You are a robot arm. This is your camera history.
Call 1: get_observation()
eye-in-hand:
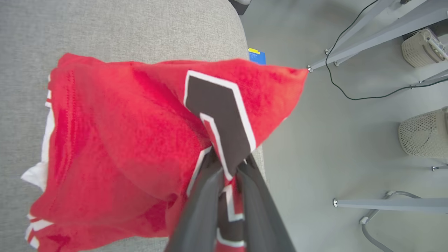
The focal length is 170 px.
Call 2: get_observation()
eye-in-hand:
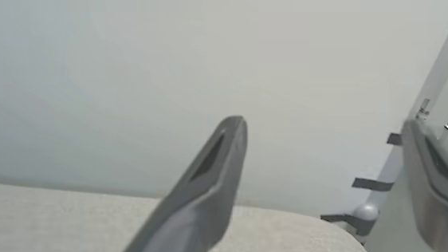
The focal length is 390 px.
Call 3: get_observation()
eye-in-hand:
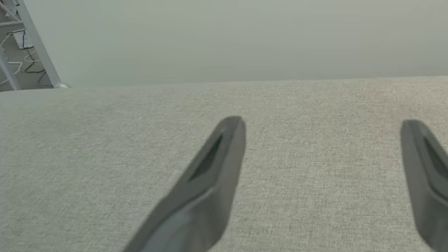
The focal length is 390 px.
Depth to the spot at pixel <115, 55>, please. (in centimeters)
84.9 cm
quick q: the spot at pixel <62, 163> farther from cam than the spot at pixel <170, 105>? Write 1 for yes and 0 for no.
0
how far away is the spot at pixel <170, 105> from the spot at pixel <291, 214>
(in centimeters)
24.1 cm
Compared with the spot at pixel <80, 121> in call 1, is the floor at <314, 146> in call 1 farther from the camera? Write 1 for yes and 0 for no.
1
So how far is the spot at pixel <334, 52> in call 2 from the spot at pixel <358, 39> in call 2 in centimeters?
3.4 cm
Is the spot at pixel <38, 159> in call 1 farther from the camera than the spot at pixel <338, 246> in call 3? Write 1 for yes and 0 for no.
0
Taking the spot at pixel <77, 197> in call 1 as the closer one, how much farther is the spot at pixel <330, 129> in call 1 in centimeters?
87.1 cm
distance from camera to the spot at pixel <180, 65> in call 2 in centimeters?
49.8 cm
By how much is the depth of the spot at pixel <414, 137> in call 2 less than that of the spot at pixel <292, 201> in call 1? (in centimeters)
68.6 cm
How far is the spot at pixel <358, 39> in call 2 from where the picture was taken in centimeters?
45.8 cm
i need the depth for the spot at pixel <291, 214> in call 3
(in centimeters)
27.8 cm
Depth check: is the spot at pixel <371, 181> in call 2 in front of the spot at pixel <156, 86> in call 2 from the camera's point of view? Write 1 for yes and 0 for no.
0
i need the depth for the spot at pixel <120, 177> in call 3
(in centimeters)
36.4 cm
